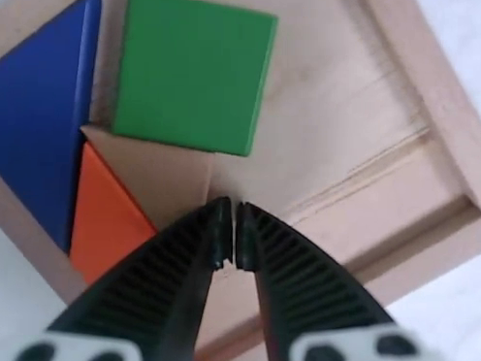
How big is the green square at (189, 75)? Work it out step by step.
Actual size ≈ 3.5 cm
Endpoints: (176, 143), (204, 2)
Size in pixels = √((204 - 176)² + (143 - 2)²) = 144 px
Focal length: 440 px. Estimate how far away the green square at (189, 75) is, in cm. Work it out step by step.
Distance = focal length · actual size / size in pixels = 440 · 3.5 / 144 = 10.7 cm
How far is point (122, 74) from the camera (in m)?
0.106
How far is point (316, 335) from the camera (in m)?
0.077
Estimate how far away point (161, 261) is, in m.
0.099
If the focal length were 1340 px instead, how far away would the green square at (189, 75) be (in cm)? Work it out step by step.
Distance = focal length · actual size / size in pixels = 1340 · 3.5 / 144 = 32.6 cm
